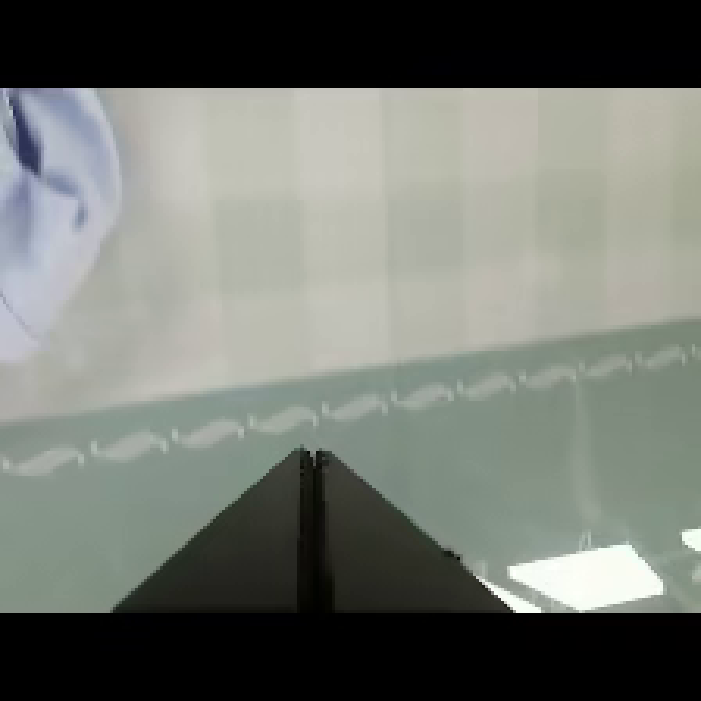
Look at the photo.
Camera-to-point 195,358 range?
324 mm

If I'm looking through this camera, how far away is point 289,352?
336 mm

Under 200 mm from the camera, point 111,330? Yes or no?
no

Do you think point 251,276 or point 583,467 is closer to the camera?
point 251,276

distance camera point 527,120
347 mm

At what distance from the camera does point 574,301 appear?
375 mm

